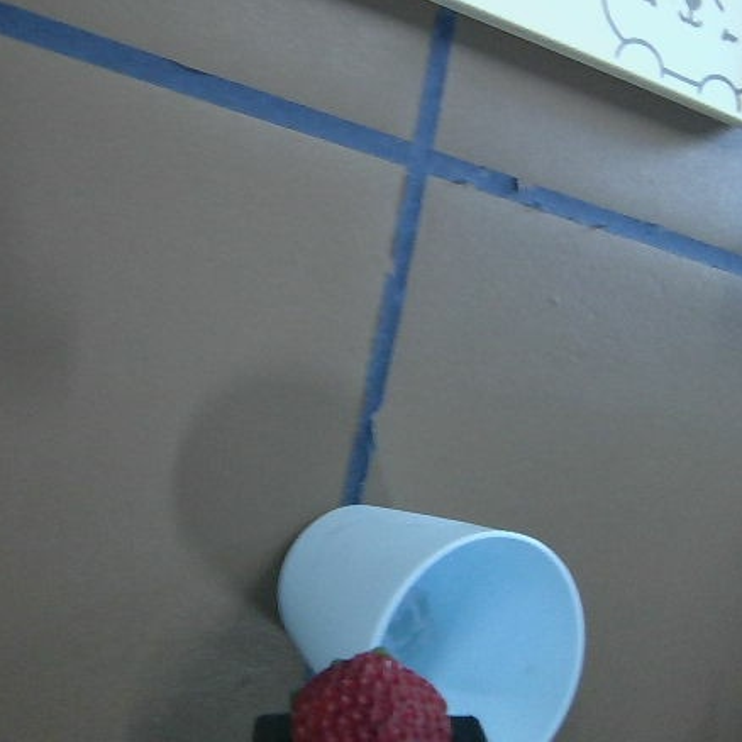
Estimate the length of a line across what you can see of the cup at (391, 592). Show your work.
Real size ≈ 10.2 cm
Endpoints: (288, 552), (581, 666)
Apparent size = √((581 - 288)² + (666 - 552)²) = 314 px
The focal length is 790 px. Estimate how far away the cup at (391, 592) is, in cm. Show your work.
Distance = focal length × real size / apparent size = 790 × 10.2 / 314 = 25.7 cm
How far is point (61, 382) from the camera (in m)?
0.252
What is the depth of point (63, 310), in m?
0.251
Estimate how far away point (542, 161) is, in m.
0.333
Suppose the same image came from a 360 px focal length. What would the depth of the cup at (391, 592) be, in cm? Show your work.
Distance = focal length × real size / apparent size = 360 × 10.2 / 314 = 11.7 cm
